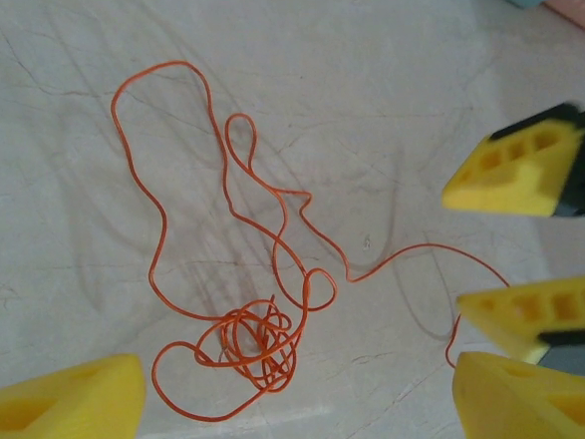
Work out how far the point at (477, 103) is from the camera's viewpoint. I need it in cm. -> 32.3cm.
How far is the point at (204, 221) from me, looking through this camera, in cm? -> 20.5cm.
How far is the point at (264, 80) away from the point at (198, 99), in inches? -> 1.7in.
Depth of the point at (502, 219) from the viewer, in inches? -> 12.6in.
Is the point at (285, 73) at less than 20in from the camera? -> Yes.
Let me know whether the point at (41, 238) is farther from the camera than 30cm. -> No.
